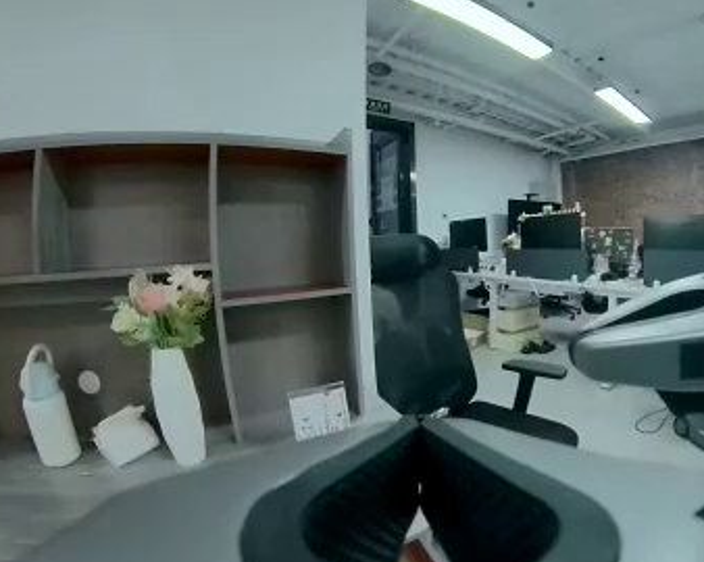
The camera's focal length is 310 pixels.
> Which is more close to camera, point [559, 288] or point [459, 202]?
point [559, 288]
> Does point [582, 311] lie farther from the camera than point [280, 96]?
yes
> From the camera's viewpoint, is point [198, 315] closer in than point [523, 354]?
yes
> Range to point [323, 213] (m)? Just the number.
0.72
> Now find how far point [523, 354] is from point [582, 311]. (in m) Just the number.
1.53
